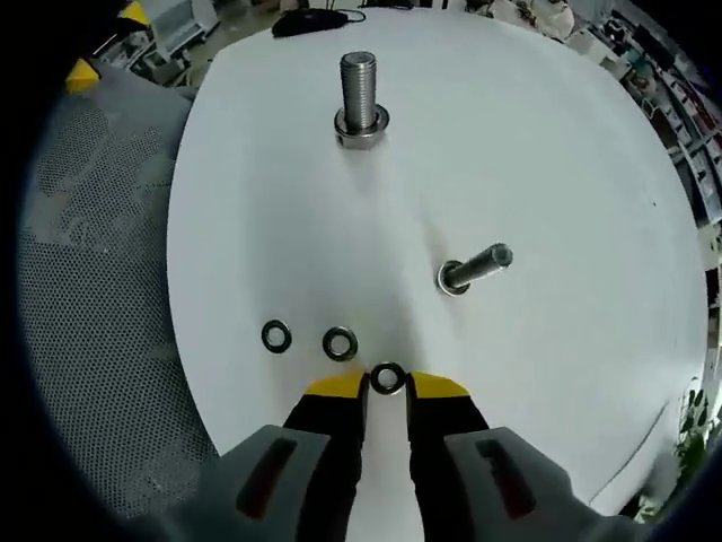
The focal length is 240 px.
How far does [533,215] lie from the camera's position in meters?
0.14

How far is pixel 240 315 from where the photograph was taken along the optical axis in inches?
4.96

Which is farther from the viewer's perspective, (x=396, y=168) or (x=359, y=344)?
(x=396, y=168)

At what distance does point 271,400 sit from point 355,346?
0.06 m

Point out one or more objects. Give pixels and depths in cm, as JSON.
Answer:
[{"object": "smaller stud", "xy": [474, 269], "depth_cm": 9.0}, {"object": "larger threaded stud", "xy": [360, 99], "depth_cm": 11.1}]

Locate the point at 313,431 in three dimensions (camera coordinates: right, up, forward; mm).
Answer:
(-21, -52, 61)

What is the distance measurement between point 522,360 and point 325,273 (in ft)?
0.44

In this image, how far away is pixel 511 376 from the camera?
0.12 meters

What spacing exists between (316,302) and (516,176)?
0.539 ft

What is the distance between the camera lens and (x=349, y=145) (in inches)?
5.69

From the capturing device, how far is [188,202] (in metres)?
0.14

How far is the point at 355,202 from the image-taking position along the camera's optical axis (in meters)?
0.14

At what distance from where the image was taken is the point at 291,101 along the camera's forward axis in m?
0.16

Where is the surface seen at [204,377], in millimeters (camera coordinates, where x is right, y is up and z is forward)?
(-117, -74, 117)

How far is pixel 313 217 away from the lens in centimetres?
13.8

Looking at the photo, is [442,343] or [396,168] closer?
[442,343]

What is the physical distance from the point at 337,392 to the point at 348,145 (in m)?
0.14
